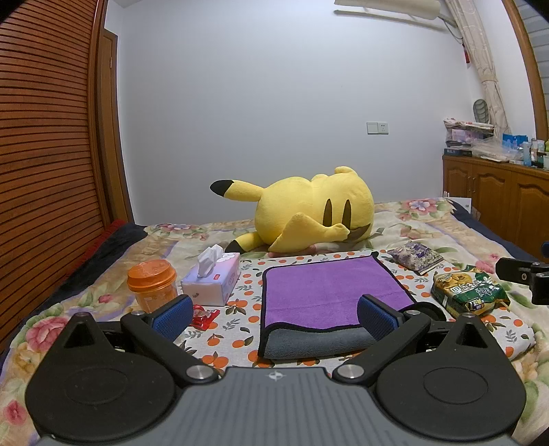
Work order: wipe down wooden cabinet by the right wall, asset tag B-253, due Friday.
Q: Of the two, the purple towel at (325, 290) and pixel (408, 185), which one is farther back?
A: pixel (408, 185)
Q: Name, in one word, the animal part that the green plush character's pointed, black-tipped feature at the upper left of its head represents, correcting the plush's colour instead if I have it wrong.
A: Yellow
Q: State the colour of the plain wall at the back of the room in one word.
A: White
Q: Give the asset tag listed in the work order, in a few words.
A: Asset tag B-253
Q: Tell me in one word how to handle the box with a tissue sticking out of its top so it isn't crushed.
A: Gently
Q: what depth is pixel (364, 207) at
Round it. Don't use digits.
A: twenty-nine inches
